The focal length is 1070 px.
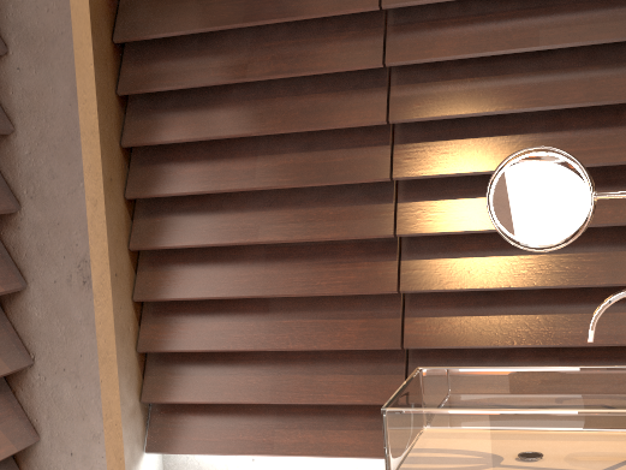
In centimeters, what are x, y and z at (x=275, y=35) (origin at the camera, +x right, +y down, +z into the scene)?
(-13, -70, 374)

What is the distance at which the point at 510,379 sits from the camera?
193cm

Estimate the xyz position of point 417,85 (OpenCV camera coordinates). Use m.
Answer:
(0.35, -0.50, 3.61)

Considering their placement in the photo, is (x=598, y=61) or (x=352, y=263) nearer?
(x=598, y=61)

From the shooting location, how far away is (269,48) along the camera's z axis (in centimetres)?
373

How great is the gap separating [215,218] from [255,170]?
233 mm

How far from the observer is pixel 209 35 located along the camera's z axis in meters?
3.83

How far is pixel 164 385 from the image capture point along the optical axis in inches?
153

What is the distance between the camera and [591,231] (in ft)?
11.6

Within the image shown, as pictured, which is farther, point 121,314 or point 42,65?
point 121,314

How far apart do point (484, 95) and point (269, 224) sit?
2.78 ft

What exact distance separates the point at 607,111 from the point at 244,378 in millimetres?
1521

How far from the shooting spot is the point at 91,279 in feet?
8.20

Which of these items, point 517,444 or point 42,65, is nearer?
point 517,444

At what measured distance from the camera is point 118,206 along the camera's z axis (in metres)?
3.81

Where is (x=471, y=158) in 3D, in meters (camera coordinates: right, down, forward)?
(0.51, -0.25, 3.55)

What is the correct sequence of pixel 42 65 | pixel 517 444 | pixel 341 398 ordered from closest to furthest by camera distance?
pixel 517 444 → pixel 42 65 → pixel 341 398

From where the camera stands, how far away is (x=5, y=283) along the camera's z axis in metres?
2.45

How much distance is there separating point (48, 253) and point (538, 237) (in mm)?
1206

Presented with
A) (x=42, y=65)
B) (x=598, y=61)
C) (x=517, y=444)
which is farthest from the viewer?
(x=598, y=61)

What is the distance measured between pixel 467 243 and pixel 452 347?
35cm

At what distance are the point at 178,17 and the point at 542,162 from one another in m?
2.15

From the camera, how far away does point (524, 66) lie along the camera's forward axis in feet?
11.6
